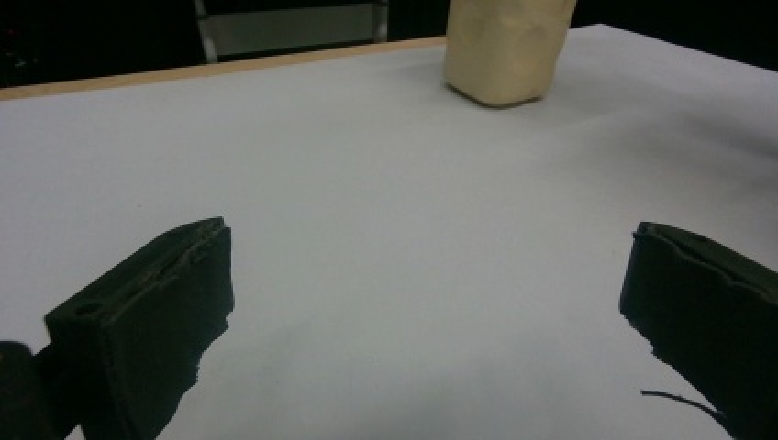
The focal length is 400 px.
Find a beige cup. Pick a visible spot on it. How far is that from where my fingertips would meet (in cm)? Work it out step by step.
Where the fingertips would meet: pixel (422, 246), depth ≈ 11.4 cm
Beige cup: pixel (507, 46), depth ≈ 31.5 cm
Forward = object depth − fingertip depth = 31.5 − 11.4 = 20.1 cm
Right of the fingertips ≈ 8.4 cm
Down from the fingertips ≈ -14.5 cm
Total distance = √(forward² + right² + down²) = √(20.1² + 8.4² + (-14.5)²) = 26.2 cm
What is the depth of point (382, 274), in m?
0.195
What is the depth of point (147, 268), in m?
0.066
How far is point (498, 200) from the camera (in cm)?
24.7
